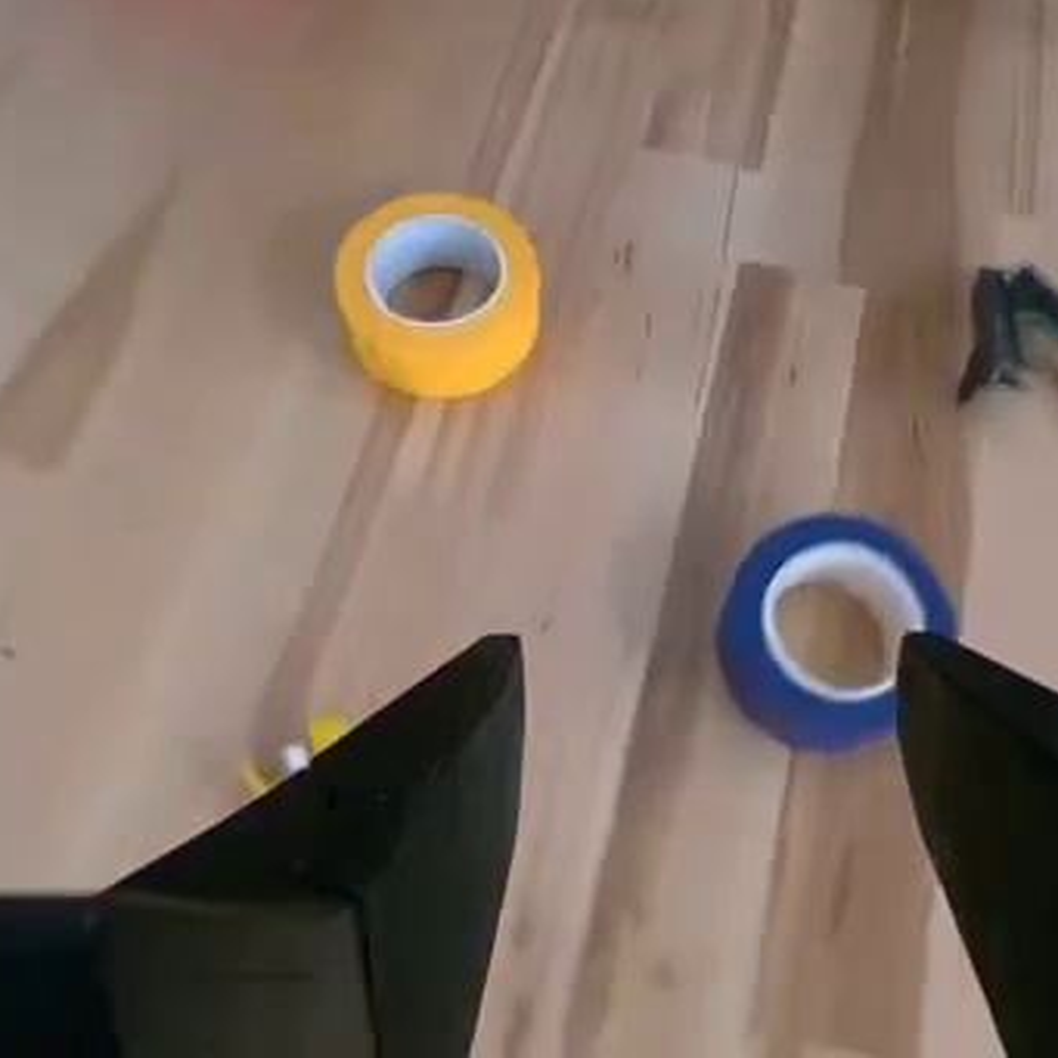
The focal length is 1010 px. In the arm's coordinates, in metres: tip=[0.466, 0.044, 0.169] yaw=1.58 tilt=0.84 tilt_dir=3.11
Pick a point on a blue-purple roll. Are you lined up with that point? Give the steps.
Blue-purple roll: pixel (839, 625)
Spot straight below the gripper: (641, 877)
Gap right in the picture ≈ 0.058 m
Gap up in the picture ≈ 0.069 m
Picture right, in the arm's axes = (cos(yaw), sin(yaw)) = (cos(1.58), sin(1.58)) = (-0.009, 1.000)
Picture up, in the arm's axes = (-sin(yaw), cos(yaw)) = (-1.000, -0.009)
Move = gap right * picture right + gap up * picture up = 0.058 * (-0.009, 1.000) + 0.069 * (-1.000, -0.009) = (-0.070, 0.057) m
New position = tip + move = (0.466, 0.044) + (-0.070, 0.057) = (0.396, 0.101) m
Length of the move = sqrt((-0.070)^2 + 0.057^2) = 0.090 m
Lined up (within 0.02 m)? 0.090 >= 0.02, so no
